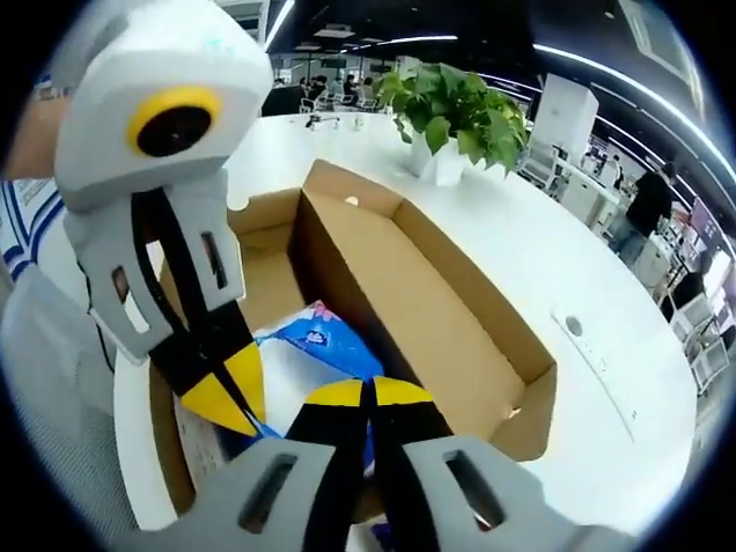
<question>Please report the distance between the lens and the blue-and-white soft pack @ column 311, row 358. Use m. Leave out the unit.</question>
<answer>0.147</answer>
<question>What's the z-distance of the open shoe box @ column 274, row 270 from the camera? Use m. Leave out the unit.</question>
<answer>0.283</answer>
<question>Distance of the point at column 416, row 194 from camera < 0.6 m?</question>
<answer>yes</answer>
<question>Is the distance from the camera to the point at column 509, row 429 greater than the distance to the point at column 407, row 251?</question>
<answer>no</answer>
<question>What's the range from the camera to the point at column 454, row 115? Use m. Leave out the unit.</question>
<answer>0.387</answer>
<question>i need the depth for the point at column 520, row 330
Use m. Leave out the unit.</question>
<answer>0.209</answer>
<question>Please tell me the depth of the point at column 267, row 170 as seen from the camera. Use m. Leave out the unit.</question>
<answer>0.512</answer>
